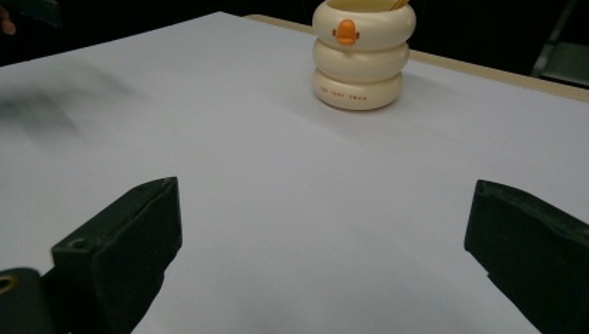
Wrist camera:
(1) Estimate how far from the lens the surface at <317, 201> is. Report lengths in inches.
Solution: roughly 9.4 in
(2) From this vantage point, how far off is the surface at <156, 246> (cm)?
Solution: roughly 7.4 cm
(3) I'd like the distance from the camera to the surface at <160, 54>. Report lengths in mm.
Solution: roughly 498 mm
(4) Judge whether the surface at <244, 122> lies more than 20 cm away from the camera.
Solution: yes
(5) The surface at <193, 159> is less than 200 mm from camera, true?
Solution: no
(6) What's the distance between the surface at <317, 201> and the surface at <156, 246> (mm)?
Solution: roughly 172 mm
